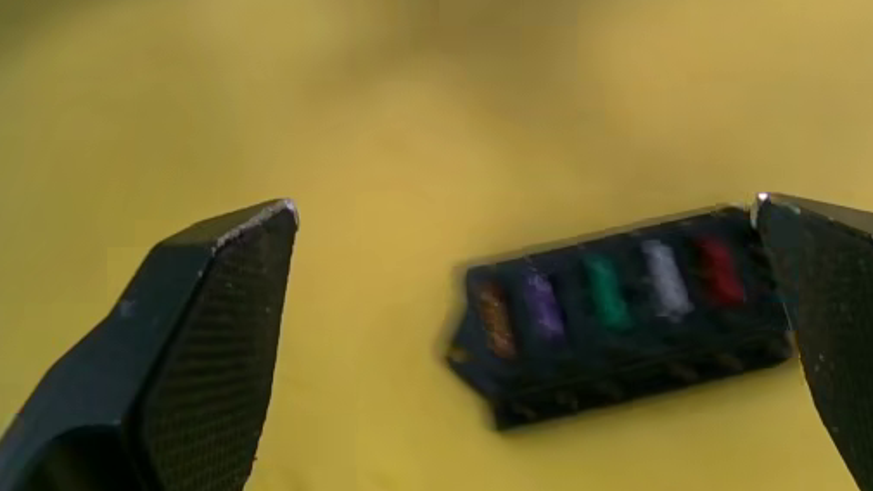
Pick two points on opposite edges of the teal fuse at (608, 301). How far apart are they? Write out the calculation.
True size ≈ 2.0 cm
Edges: (595, 256), (617, 329)
Apparent size = √((617 − 595)² + (329 − 256)²) = 76 px
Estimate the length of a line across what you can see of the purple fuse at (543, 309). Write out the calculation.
True size ≈ 1.9 cm
Edges: (531, 271), (554, 340)
Apparent size = √((554 − 531)² + (340 − 271)²) = 73 px
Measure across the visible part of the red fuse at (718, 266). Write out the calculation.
True size ≈ 2.0 cm
Edges: (707, 238), (734, 307)
Apparent size = √((734 − 707)² + (307 − 238)²) = 74 px
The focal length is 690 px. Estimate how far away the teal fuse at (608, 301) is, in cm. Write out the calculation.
Depth = focal length × true size / apparent size = 690 × 2.0 / 76 = 18.2 cm
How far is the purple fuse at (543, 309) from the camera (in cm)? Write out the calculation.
Depth = focal length × true size / apparent size = 690 × 1.9 / 73 = 18.0 cm
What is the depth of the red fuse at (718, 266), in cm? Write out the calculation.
Depth = focal length × true size / apparent size = 690 × 2.0 / 74 = 18.6 cm
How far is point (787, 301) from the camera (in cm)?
9.8
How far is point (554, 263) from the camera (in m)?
0.194
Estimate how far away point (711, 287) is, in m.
0.186
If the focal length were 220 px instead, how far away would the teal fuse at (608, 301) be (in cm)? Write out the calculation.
Depth = focal length × true size / apparent size = 220 × 2.0 / 76 = 5.8 cm
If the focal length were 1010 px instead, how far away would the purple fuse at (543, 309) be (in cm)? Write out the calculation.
Depth = focal length × true size / apparent size = 1010 × 1.9 / 73 = 26.3 cm
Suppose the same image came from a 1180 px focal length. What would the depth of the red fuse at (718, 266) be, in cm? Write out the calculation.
Depth = focal length × true size / apparent size = 1180 × 2.0 / 74 = 31.9 cm
